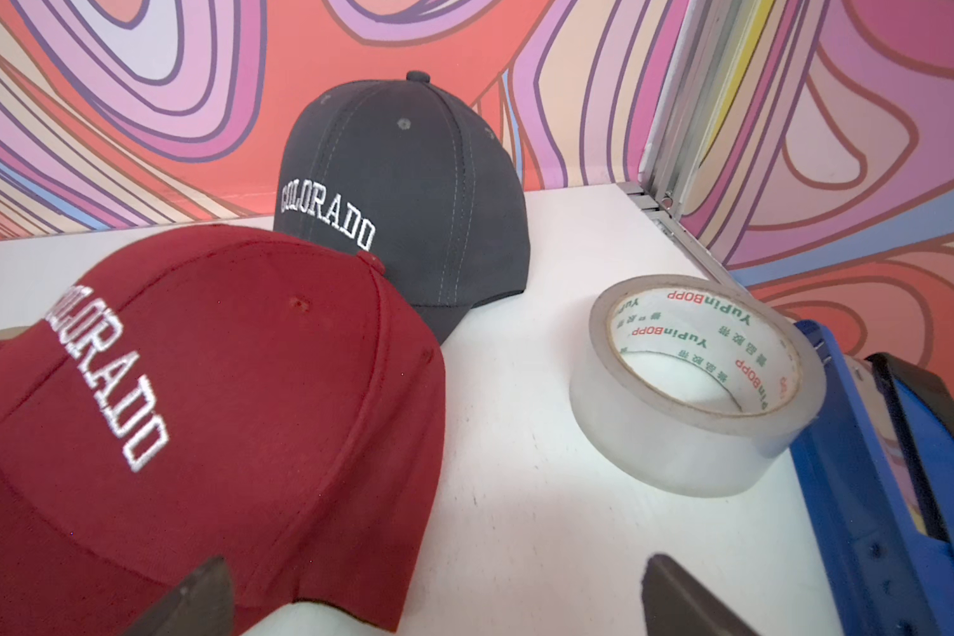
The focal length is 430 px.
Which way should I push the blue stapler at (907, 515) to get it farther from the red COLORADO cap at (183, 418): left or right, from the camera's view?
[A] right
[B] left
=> [A]
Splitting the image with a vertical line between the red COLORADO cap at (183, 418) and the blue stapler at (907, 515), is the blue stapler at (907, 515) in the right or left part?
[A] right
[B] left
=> [A]
